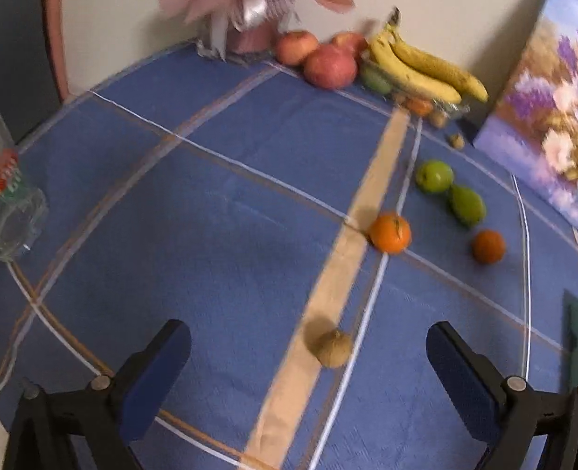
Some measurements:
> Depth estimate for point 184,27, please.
Approximately 53.1 cm
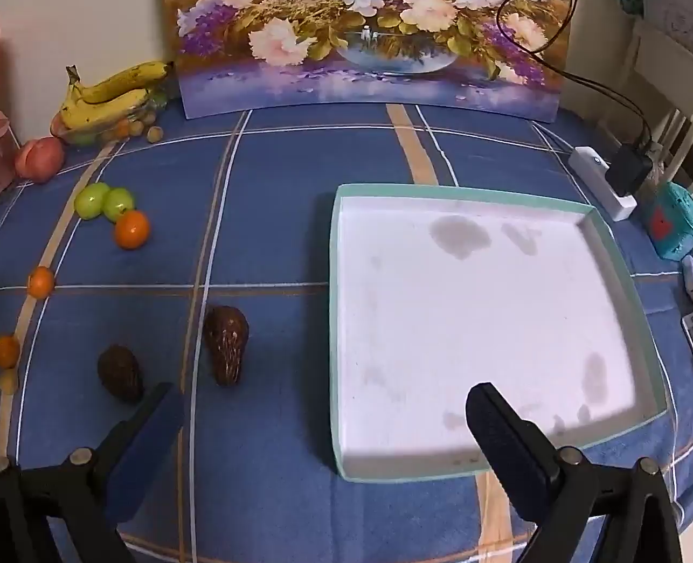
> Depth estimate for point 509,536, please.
Approximately 15.8 cm
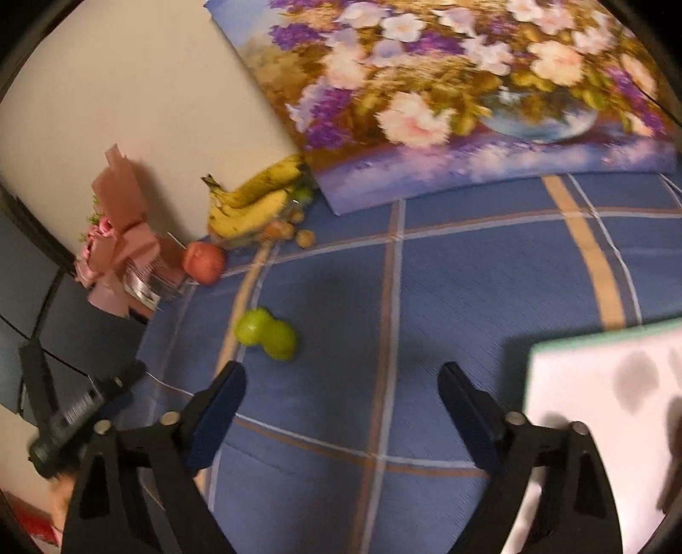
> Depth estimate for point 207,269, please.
Approximately 43.2 cm
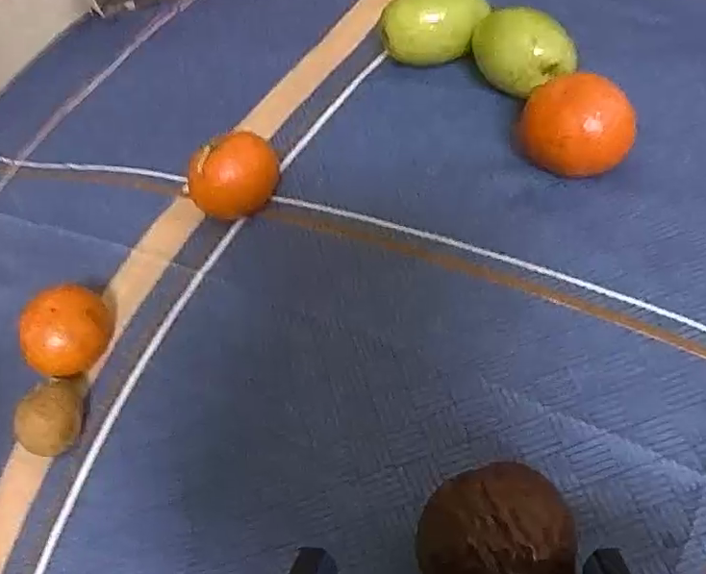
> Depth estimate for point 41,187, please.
Approximately 32.0 cm
